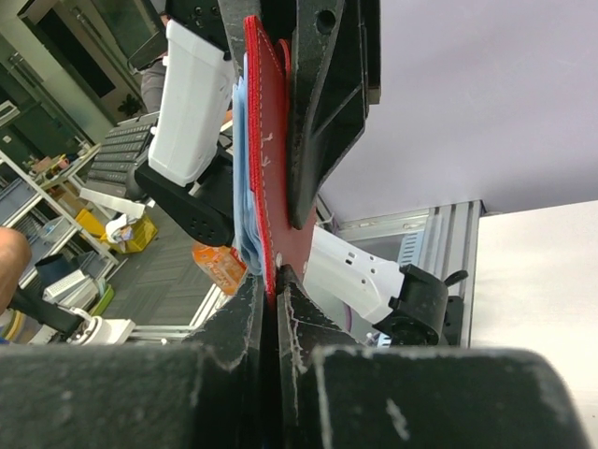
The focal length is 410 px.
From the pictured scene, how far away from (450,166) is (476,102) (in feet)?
0.400

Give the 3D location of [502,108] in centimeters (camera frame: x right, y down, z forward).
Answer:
(29.5, -16.9, 60.2)

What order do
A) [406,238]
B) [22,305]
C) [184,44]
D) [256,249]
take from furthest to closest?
[22,305]
[406,238]
[184,44]
[256,249]

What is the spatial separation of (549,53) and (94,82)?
4851 mm

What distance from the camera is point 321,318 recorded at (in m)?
0.094

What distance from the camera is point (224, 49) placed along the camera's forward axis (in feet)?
0.971

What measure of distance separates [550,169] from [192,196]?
0.551 metres

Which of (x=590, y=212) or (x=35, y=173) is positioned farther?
(x=35, y=173)

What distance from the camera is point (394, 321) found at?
45.7 centimetres

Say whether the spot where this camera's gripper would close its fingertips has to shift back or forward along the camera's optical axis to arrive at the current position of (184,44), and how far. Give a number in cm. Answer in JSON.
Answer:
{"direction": "forward", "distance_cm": 15.1}

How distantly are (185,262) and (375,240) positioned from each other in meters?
2.314

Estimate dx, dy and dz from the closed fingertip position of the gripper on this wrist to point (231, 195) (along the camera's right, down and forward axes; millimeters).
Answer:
(-66, -49, 298)

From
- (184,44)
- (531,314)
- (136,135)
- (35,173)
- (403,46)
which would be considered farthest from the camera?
(35,173)

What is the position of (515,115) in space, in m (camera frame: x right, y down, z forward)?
(0.314, -0.158, 0.603)

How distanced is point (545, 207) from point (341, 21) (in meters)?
0.651

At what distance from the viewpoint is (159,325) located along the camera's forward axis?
244.4 centimetres

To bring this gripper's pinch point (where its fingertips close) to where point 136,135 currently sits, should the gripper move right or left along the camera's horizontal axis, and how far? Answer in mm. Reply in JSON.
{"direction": "left", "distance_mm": 271}

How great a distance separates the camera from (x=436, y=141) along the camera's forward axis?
67.4cm

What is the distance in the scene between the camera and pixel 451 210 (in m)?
0.743

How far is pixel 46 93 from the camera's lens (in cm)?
424.7

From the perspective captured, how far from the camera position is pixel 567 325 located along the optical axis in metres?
0.498

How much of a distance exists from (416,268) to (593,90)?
0.342 metres

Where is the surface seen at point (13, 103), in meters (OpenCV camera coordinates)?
(-2.973, -1.262, 4.015)

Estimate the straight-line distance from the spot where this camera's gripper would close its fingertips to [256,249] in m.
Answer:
0.025

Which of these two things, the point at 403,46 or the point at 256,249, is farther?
the point at 403,46

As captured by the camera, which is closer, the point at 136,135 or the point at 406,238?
the point at 136,135

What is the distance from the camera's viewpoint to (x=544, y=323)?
0.514 meters
